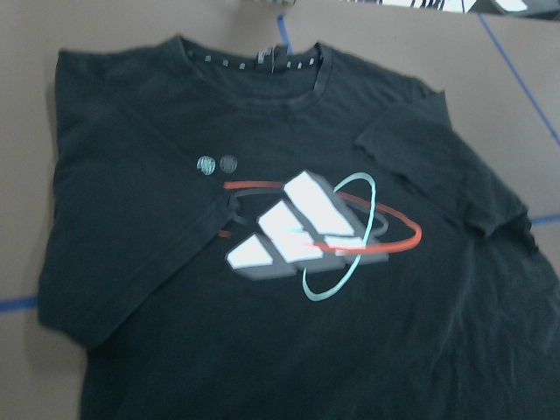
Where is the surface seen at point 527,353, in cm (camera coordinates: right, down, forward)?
(25.1, 14.3, 41.3)

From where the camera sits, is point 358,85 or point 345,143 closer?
point 345,143

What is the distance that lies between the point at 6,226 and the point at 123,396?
0.557ft

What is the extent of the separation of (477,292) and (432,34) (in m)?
0.428

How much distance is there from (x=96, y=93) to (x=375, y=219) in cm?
31.4

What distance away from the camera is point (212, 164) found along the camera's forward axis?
1.349 feet

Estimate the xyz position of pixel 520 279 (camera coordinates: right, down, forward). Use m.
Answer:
(0.270, 0.076, 0.457)

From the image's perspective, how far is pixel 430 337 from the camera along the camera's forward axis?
38.7cm

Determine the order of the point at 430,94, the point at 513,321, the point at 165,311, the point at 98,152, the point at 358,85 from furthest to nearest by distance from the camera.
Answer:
1. the point at 430,94
2. the point at 358,85
3. the point at 513,321
4. the point at 98,152
5. the point at 165,311

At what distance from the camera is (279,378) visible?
33.2 cm

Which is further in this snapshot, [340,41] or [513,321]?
[340,41]

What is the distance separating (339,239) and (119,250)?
0.206m

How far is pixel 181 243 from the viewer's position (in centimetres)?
36.0

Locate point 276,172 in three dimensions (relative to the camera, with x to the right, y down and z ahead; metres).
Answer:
(-0.004, -0.042, 0.429)

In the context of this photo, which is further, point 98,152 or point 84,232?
point 98,152

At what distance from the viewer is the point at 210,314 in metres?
0.340

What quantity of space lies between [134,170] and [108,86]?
103 millimetres

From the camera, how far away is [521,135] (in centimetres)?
59.3

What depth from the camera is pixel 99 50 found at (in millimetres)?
443

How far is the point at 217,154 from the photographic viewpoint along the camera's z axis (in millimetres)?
419

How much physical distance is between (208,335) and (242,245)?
86 millimetres

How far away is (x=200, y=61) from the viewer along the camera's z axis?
0.473 meters

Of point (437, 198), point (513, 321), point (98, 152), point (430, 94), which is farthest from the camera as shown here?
point (430, 94)
